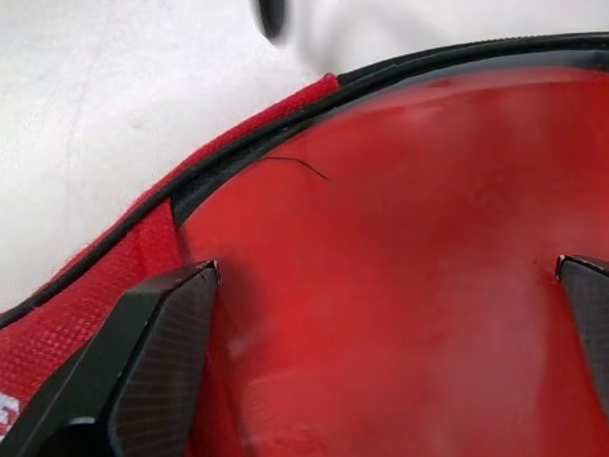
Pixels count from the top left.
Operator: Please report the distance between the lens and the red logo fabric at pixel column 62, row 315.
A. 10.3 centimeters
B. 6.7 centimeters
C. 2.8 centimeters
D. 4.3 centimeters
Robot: A
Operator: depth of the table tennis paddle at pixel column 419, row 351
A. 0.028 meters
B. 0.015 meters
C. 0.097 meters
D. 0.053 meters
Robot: C
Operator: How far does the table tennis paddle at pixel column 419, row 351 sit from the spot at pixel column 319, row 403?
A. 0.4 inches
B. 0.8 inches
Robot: B
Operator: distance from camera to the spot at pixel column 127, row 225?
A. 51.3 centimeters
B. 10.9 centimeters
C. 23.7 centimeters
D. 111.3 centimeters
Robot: B
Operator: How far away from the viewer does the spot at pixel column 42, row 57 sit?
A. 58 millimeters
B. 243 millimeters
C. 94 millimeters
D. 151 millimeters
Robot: D
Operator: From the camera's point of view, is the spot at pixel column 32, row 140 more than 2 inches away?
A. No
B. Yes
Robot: B
